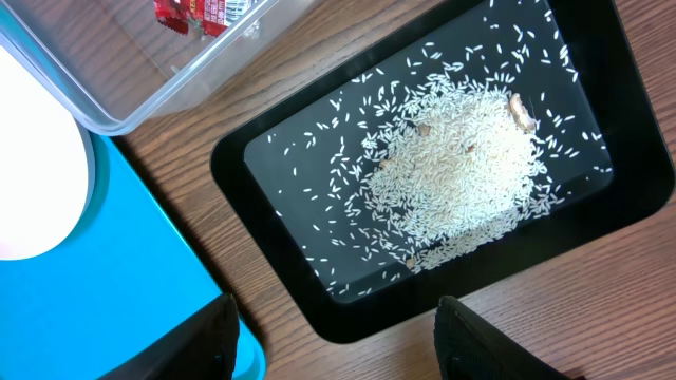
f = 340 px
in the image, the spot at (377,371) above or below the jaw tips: below
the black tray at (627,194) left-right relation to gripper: right
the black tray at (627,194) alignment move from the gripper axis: right: 22 cm / down: 4 cm
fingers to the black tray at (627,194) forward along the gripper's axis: 16 cm
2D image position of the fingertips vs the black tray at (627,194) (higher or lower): lower
